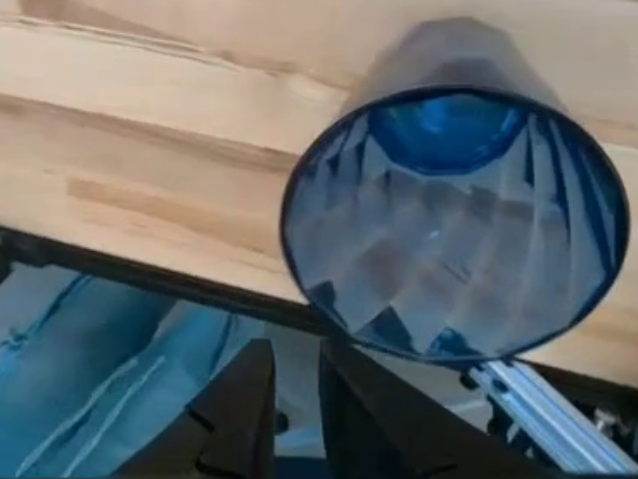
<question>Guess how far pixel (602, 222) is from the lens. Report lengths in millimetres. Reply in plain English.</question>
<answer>Measured from the camera, pixel (602, 222) is 155mm away.</answer>
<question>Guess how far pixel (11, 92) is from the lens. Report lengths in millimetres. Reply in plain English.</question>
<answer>Measured from the camera, pixel (11, 92) is 287mm away.</answer>
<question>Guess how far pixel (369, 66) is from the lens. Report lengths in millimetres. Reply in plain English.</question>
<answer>Measured from the camera, pixel (369, 66) is 250mm away.</answer>
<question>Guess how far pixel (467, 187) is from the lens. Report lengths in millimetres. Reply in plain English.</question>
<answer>Measured from the camera, pixel (467, 187) is 250mm away.</answer>
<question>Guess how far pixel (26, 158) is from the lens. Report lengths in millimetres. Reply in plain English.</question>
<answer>Measured from the camera, pixel (26, 158) is 311mm away.</answer>
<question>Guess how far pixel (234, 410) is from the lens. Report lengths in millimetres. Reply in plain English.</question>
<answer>Measured from the camera, pixel (234, 410) is 71mm away.</answer>
